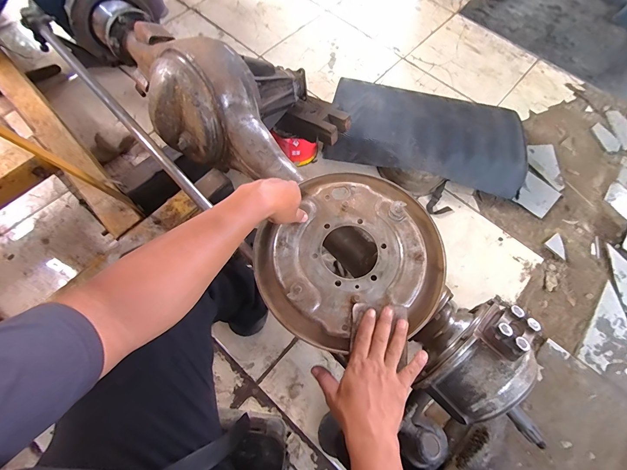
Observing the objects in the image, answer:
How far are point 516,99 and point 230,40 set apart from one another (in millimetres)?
1102

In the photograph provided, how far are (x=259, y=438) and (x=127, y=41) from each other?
868 millimetres

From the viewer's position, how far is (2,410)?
0.19m

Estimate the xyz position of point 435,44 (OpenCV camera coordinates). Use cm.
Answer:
(49.8, -77.8, 122.4)

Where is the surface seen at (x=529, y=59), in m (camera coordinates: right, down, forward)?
(0.861, -0.698, 1.194)

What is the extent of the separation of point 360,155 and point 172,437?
30.60 inches

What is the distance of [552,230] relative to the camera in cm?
92.5

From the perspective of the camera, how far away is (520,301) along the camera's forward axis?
2.737 ft

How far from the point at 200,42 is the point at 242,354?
2.262 ft

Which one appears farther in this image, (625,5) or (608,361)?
(625,5)

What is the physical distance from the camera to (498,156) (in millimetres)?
888

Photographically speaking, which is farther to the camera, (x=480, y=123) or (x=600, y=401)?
(x=480, y=123)

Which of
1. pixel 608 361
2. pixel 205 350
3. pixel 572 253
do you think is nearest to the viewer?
pixel 205 350

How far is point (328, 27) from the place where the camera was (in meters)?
1.23

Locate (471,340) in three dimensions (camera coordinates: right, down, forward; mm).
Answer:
(222, 148, 421)

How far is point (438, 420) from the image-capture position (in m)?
0.72

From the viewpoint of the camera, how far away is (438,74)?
116.2 cm

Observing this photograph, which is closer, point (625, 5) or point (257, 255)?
point (257, 255)

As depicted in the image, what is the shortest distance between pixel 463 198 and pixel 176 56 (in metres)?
0.87

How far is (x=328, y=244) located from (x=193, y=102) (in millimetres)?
360

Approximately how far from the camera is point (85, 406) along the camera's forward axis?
331 mm

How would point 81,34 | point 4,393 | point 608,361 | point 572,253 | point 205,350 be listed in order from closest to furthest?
1. point 4,393
2. point 205,350
3. point 81,34
4. point 608,361
5. point 572,253

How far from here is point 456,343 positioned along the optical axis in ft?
1.43
